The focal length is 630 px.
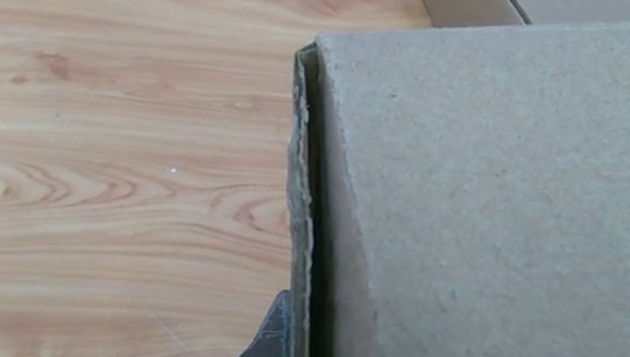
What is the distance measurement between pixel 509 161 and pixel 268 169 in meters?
0.215

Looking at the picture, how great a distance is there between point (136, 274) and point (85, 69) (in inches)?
5.23

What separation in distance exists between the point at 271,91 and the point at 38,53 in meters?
0.127

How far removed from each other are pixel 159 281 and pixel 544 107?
0.196 metres

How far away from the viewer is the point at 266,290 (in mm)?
263

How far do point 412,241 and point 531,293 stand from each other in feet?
0.056

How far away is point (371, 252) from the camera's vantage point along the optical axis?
8.6 cm

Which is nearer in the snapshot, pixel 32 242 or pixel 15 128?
pixel 32 242

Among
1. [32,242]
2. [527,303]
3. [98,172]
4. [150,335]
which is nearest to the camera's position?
[527,303]

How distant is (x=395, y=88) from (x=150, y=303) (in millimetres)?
180

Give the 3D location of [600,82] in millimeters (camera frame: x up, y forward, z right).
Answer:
(16, 109, 49)

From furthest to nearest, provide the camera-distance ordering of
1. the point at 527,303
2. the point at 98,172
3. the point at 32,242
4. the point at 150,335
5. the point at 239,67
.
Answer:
the point at 239,67 → the point at 98,172 → the point at 32,242 → the point at 150,335 → the point at 527,303

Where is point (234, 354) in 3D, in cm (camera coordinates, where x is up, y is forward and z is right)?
(-6.9, 24.3, -3.2)

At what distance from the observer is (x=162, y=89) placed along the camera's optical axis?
1.097 ft

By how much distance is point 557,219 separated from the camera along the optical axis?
0.089m

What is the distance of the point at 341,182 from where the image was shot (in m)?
0.098

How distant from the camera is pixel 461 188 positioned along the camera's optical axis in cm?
9.3

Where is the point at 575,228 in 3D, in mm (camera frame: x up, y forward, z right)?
(-7, 88, 37)

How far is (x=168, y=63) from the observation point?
1.139ft

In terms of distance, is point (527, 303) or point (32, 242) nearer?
point (527, 303)

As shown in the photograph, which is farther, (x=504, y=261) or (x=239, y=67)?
(x=239, y=67)

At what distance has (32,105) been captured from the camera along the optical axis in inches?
12.60

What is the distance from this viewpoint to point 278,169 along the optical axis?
0.306m
